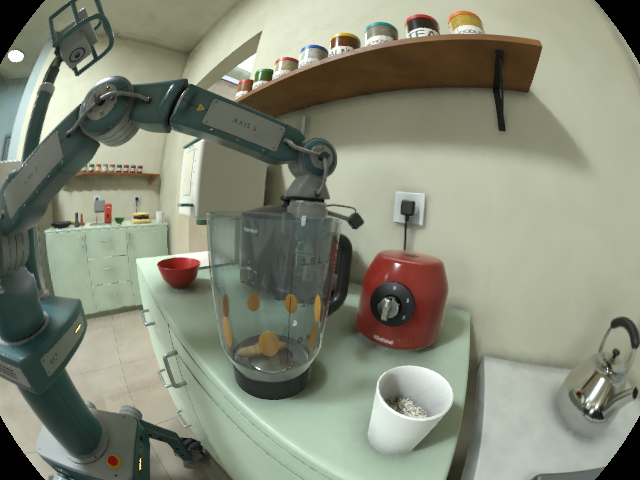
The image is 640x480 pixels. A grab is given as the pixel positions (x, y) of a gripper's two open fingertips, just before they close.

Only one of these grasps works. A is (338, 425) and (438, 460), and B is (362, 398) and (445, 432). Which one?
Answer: B

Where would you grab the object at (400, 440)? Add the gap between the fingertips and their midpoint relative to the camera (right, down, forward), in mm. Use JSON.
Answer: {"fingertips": [[361, 404], [442, 433]], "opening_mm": 90, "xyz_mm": [79, 174, 152]}

